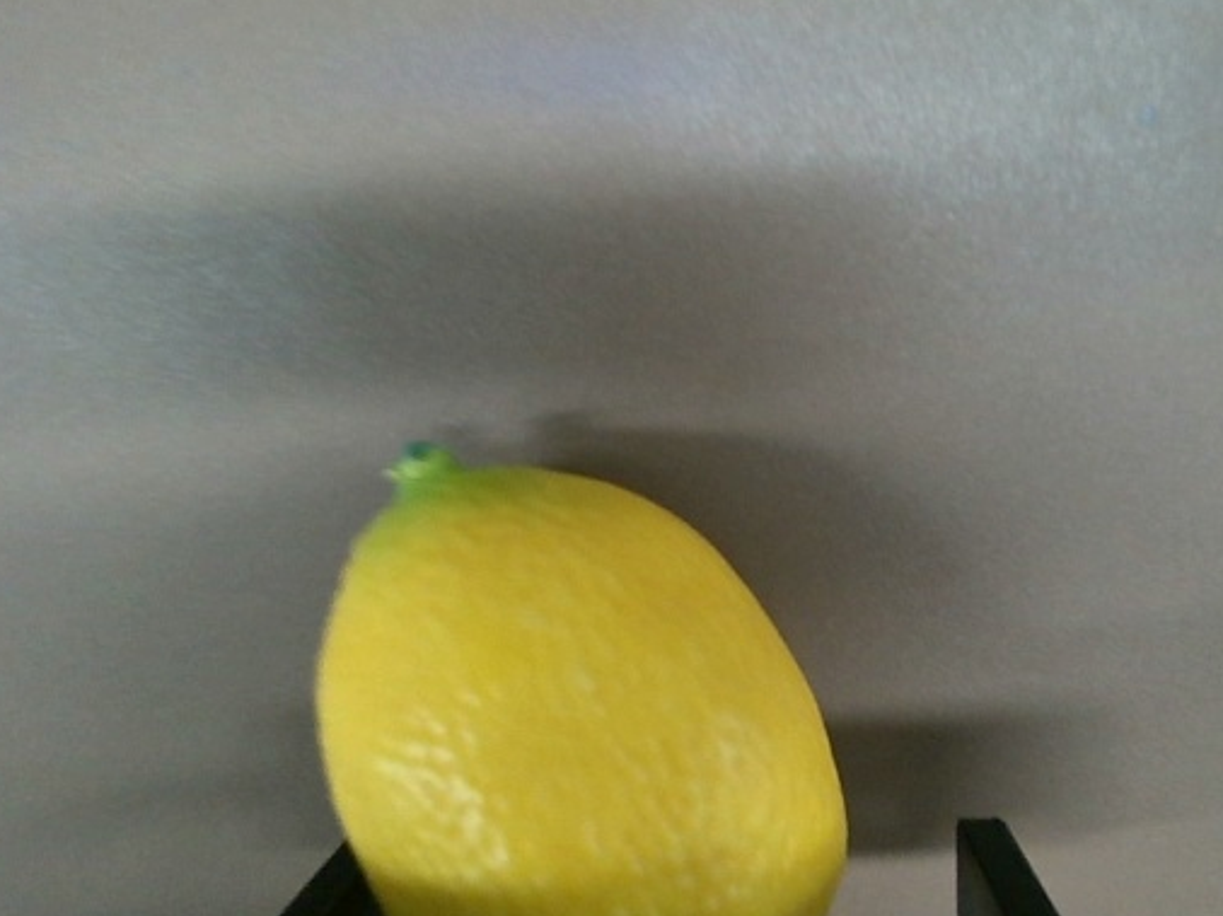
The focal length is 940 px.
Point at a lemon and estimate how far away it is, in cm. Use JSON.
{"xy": [581, 757], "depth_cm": 10.7}
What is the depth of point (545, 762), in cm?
10.6
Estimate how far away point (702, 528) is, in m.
0.148
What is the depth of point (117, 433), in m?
0.145
